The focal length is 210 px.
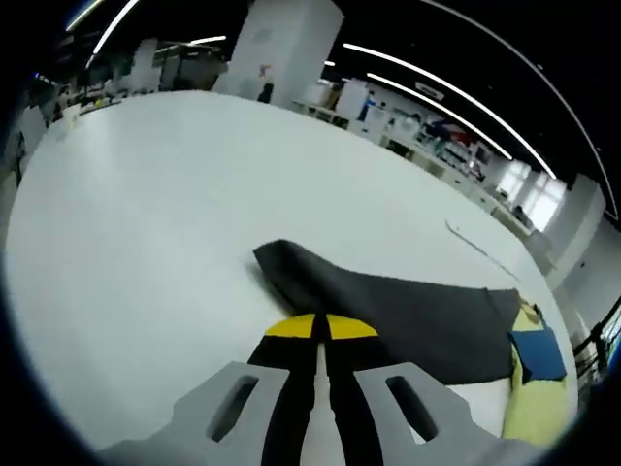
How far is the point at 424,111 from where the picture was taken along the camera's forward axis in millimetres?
5081

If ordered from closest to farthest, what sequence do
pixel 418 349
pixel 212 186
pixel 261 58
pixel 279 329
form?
1. pixel 279 329
2. pixel 418 349
3. pixel 212 186
4. pixel 261 58

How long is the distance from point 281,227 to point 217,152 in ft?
0.658

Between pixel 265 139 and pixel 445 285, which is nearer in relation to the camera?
pixel 445 285

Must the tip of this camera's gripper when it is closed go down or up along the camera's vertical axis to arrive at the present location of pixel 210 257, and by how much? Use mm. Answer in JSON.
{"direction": "up", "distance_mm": 27}

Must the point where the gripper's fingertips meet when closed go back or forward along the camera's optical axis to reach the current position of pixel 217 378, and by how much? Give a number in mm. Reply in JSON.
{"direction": "back", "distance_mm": 75}

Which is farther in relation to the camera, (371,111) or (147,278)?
(371,111)

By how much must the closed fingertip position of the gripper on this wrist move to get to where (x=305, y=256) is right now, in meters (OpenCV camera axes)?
(-0.008, -0.029, 0.028)

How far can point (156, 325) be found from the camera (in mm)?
85

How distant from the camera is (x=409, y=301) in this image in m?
0.164

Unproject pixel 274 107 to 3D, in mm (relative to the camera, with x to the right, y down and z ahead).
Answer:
(-247, -661, 976)

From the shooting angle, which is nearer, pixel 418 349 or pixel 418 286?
pixel 418 349

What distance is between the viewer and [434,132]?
16.528 ft

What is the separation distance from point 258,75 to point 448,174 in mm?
2546

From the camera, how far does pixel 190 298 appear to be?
0.364ft

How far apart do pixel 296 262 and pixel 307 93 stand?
2.534m

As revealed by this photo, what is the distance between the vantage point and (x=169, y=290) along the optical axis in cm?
10.7

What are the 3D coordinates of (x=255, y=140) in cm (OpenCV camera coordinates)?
(-13.5, -18.6, 39.6)

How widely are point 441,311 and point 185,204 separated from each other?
0.276 m

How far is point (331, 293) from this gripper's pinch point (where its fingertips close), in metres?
0.017

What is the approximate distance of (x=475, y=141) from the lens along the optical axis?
4.593m

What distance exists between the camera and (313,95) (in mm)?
2067

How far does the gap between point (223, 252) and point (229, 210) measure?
5.9 centimetres

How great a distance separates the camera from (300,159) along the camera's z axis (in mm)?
371

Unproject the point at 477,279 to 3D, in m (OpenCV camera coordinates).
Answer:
(0.257, 0.083, 0.252)

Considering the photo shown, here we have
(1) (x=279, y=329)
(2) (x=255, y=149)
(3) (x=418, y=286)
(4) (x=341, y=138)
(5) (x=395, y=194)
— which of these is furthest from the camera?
(4) (x=341, y=138)

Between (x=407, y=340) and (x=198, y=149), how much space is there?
0.380m
